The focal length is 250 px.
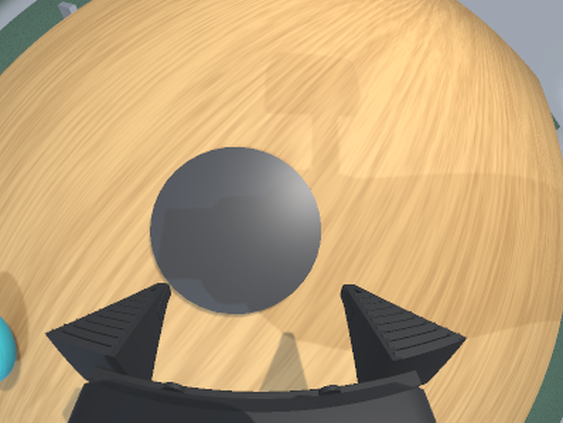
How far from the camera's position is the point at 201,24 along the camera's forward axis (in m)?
0.191

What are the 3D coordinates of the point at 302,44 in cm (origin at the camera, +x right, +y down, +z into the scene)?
(2.3, -15.7, 19.8)

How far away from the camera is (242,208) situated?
141 mm

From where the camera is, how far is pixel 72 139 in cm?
13.8

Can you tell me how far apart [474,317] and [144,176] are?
0.271 metres

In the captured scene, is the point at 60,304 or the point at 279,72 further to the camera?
the point at 279,72

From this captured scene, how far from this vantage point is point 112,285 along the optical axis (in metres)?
0.119

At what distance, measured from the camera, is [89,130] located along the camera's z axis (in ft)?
0.467

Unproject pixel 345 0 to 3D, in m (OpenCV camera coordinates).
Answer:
(0.097, -0.288, 0.249)

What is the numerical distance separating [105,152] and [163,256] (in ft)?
0.294

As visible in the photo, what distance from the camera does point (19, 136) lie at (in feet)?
0.421

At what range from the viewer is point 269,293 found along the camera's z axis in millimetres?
130

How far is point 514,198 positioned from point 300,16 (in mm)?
316

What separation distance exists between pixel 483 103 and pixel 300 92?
0.267 meters

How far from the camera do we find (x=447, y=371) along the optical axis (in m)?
0.134

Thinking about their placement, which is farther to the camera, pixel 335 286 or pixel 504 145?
pixel 504 145

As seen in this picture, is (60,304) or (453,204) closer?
(60,304)
